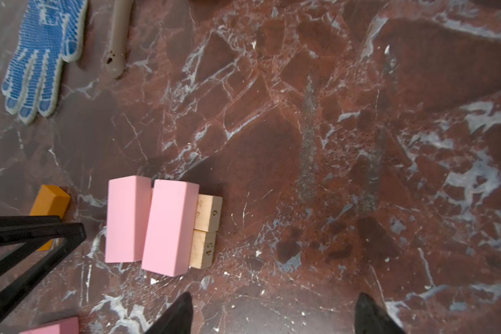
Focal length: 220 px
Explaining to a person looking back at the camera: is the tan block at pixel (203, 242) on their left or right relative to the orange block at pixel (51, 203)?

left

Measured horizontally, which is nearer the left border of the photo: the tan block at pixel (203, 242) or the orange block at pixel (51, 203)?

the orange block

